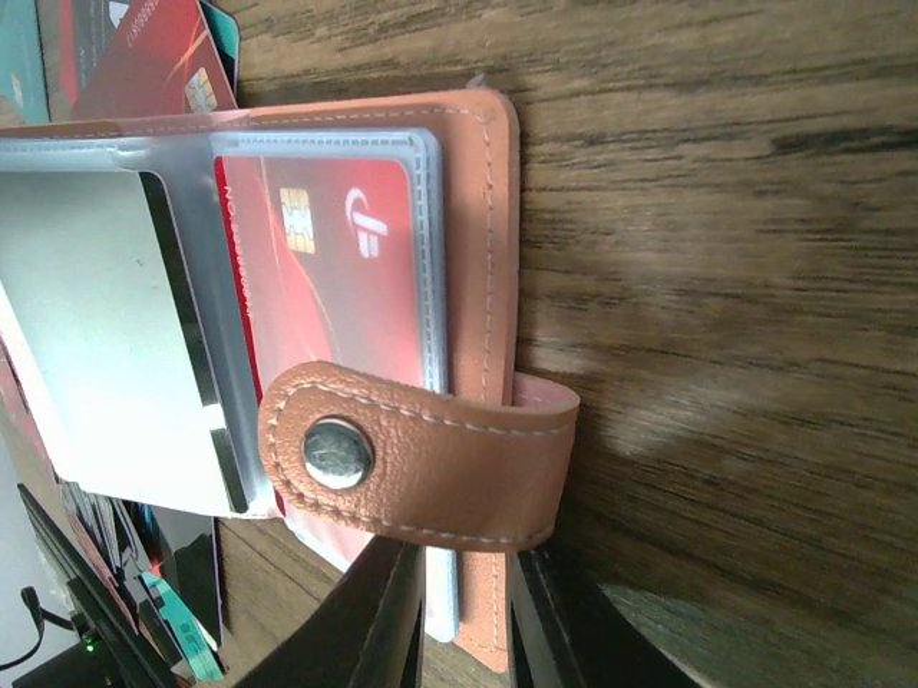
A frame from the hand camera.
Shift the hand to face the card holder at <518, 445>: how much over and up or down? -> Right: 0.006 m, up: 0.030 m
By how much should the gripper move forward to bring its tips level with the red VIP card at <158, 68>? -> 0.068 m
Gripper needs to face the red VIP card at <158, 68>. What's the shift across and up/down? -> Left: 0.070 m, up: 0.075 m
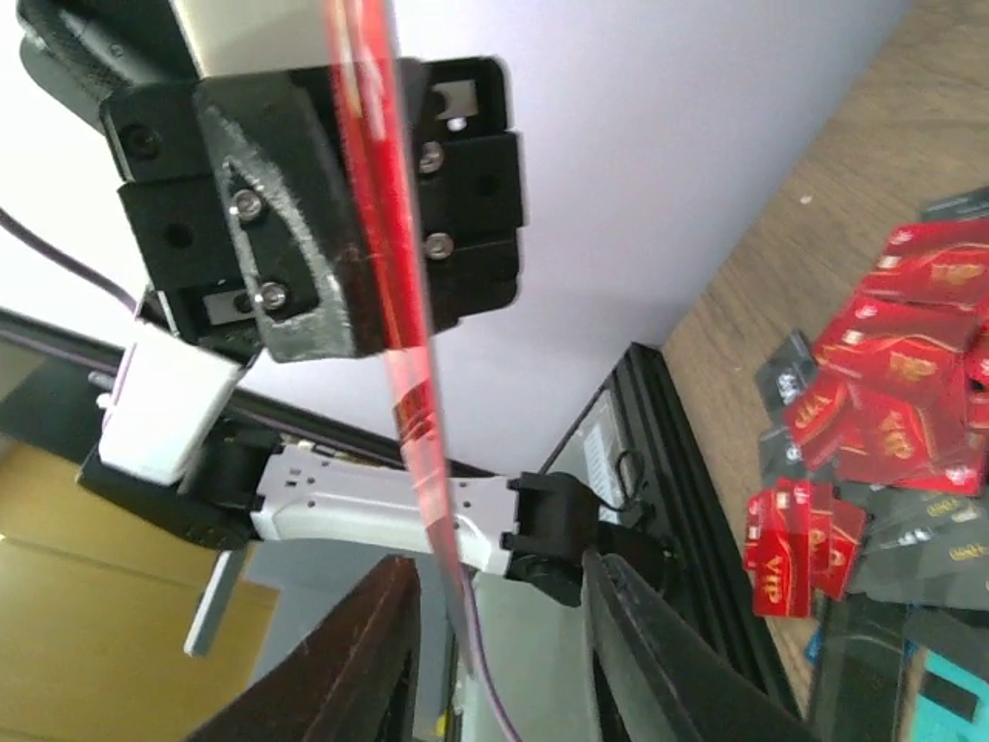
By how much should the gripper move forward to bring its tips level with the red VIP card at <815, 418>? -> 0.283 m
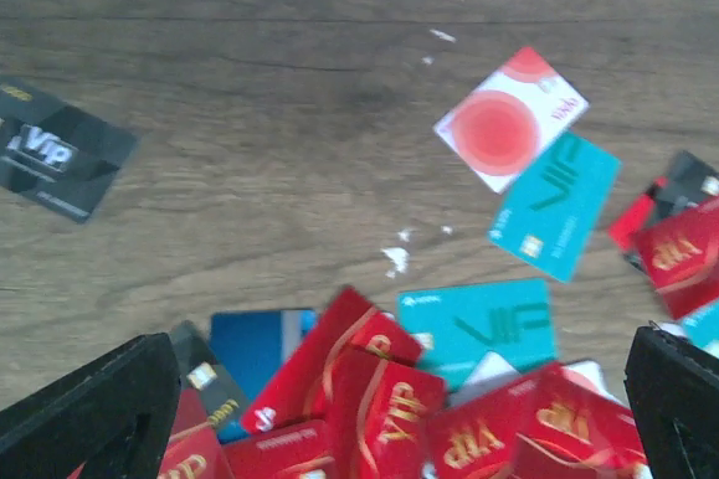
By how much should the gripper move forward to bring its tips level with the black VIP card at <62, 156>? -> 0.171 m
